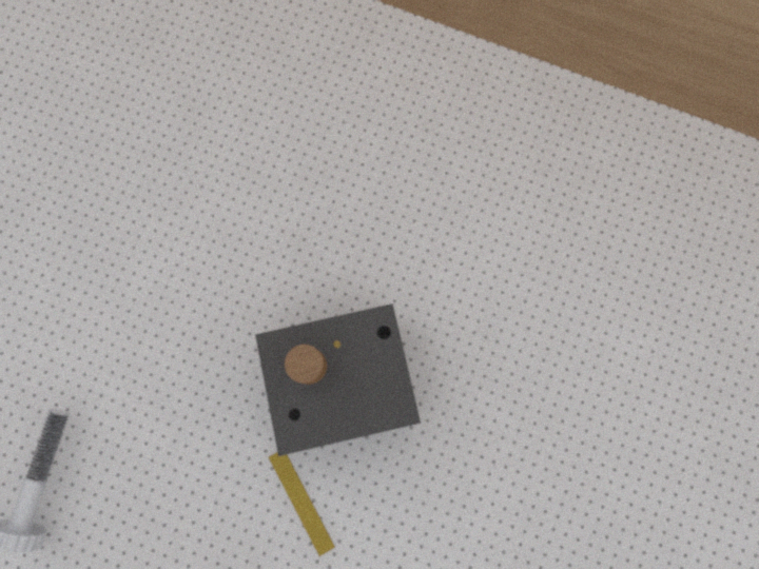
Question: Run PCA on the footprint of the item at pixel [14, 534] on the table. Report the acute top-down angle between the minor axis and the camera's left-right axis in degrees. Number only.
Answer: 15

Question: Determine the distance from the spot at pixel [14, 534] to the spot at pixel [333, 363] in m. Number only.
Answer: 0.32

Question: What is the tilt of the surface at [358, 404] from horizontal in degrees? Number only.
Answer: 0

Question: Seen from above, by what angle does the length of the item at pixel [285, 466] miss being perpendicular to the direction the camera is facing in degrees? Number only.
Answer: 60

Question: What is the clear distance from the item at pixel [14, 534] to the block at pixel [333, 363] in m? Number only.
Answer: 0.20

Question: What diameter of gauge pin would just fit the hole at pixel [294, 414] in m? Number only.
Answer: 0.01

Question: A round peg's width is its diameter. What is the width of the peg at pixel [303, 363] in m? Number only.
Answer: 0.03

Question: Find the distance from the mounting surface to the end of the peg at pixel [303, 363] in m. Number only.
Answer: 0.04

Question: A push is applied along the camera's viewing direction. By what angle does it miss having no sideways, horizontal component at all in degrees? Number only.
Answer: 11

